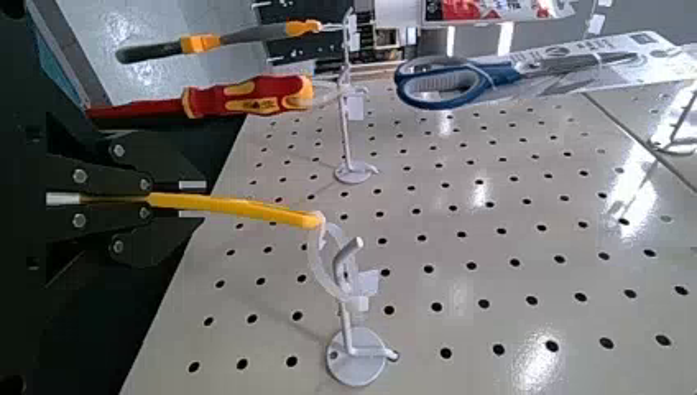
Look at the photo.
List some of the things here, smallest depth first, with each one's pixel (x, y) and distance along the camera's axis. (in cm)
- white metal hook: [355, 356], 19.2 cm
- blue handled scissors: [434, 83], 25.5 cm

